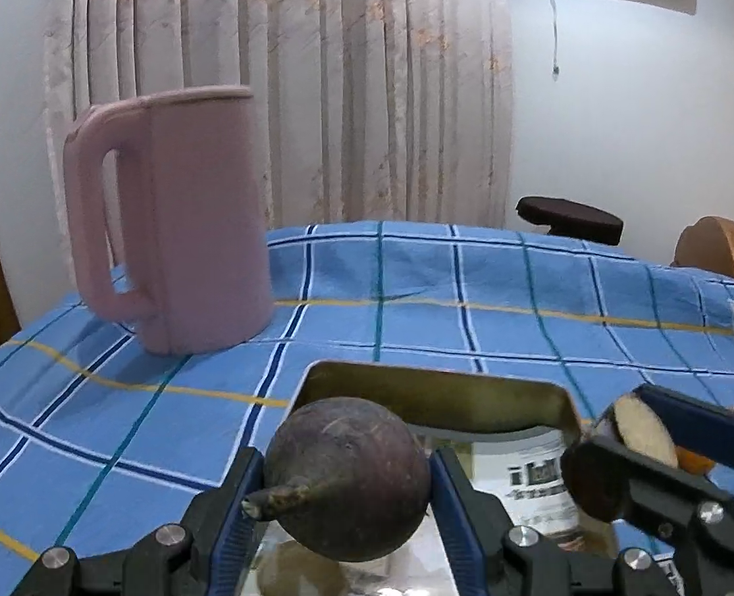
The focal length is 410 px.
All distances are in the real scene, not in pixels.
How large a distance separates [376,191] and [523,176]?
1.509 m

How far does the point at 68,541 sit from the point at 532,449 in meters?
0.261

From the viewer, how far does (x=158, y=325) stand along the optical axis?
0.298 metres

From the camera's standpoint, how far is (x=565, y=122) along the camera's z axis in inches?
86.38

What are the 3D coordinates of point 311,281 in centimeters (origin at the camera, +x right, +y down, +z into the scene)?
(-5.8, -1.7, 41.7)

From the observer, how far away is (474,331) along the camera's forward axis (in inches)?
13.80

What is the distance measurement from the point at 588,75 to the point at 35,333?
9.214ft

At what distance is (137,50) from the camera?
679 millimetres

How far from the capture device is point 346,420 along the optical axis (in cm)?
10.2

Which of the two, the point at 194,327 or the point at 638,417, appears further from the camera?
the point at 194,327

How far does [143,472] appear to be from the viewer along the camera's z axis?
18.8 centimetres

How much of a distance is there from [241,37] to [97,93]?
1.439 ft

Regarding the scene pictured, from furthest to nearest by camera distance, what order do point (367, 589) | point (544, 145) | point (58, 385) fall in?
1. point (544, 145)
2. point (58, 385)
3. point (367, 589)

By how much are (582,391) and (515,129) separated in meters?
2.552

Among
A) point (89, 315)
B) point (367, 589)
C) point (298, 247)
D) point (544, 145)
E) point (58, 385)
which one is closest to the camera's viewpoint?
point (367, 589)

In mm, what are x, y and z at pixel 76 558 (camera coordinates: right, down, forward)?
(-60, 52, 54)

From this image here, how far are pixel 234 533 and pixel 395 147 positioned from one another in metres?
1.535

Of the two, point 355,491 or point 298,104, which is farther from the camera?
point 298,104

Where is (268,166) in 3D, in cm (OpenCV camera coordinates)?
(-28.2, -39.5, 113.3)

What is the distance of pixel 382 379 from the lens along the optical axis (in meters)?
0.224

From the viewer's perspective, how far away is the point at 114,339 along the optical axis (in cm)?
31.8

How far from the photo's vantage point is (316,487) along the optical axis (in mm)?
89

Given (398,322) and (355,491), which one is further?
(398,322)
